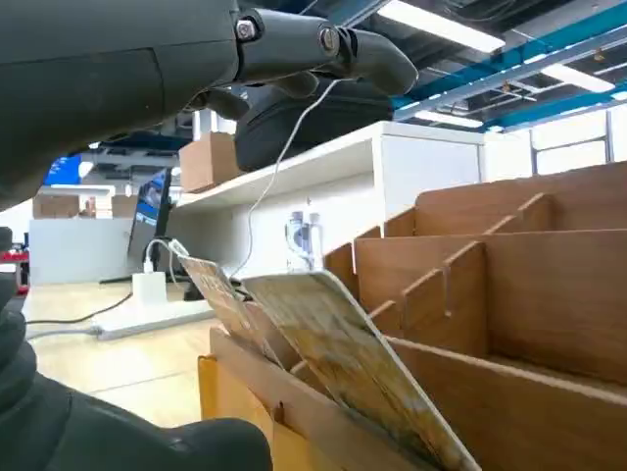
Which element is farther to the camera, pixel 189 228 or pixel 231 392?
pixel 189 228

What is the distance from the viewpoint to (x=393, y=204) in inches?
20.23

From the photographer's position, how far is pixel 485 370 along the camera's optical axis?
0.322 ft

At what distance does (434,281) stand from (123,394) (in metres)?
0.271

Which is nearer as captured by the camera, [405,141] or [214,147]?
[405,141]

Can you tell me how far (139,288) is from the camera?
591 millimetres

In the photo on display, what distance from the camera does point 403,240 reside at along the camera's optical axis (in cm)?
23.1

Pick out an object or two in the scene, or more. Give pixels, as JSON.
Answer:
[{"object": "card", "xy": [347, 364]}]

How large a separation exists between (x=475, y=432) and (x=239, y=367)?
10.6cm

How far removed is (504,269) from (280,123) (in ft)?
1.735

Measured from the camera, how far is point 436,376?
11.2 centimetres

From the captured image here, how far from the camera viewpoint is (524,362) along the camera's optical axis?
17.1cm

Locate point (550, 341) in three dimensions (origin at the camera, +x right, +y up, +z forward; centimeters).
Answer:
(8.9, -4.0, 16.2)

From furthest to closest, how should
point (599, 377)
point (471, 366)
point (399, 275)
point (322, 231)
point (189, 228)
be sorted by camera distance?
point (189, 228) → point (322, 231) → point (399, 275) → point (599, 377) → point (471, 366)

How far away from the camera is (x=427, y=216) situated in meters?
0.277

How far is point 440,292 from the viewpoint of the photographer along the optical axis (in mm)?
173

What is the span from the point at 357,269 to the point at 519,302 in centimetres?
11.2

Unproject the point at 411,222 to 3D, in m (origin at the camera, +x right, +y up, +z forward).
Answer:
(0.065, 0.009, 0.285)
